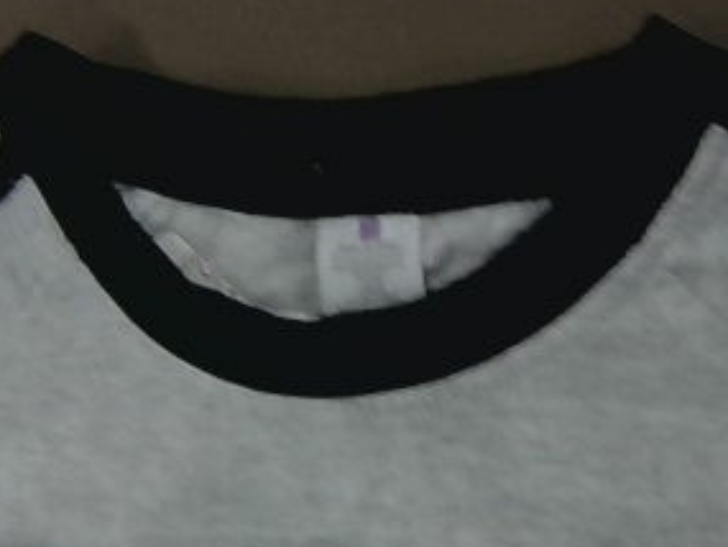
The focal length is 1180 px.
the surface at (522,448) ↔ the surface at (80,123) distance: 13.8 cm
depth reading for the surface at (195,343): 30.0 cm
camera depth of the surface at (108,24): 30.5 cm
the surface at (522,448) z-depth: 27.7 cm
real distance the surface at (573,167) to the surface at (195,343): 10.4 cm
